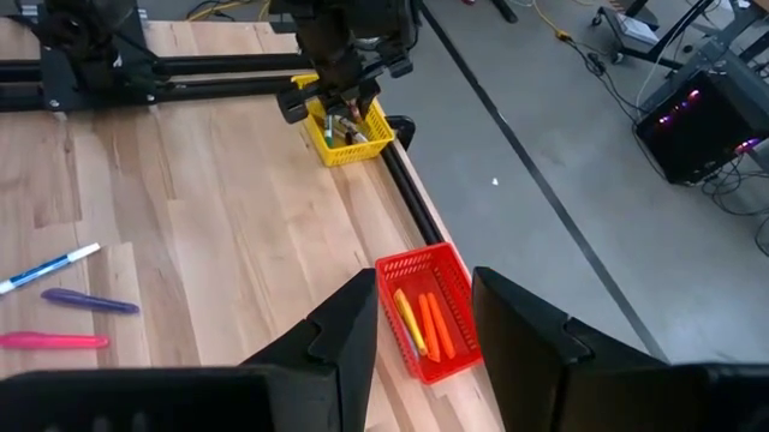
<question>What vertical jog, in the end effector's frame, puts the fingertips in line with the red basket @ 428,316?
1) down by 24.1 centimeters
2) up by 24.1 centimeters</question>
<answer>1</answer>
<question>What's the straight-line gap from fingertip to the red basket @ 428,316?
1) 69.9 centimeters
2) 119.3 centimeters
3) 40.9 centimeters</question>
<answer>3</answer>
